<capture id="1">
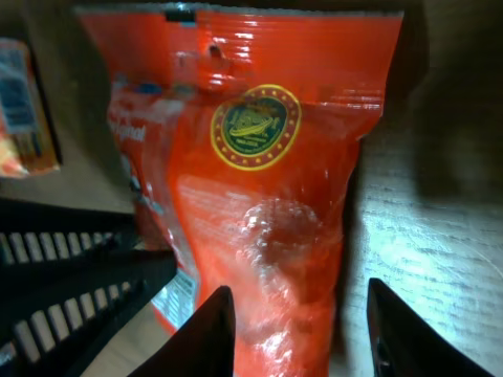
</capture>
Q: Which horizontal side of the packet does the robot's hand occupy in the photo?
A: Right.
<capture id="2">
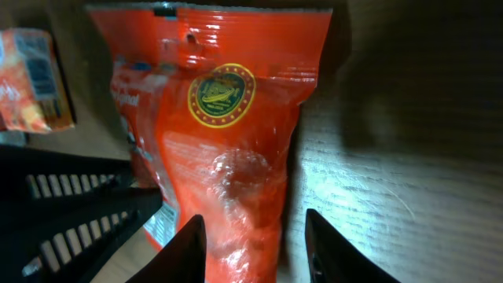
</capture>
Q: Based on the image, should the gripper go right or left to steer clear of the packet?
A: Right.
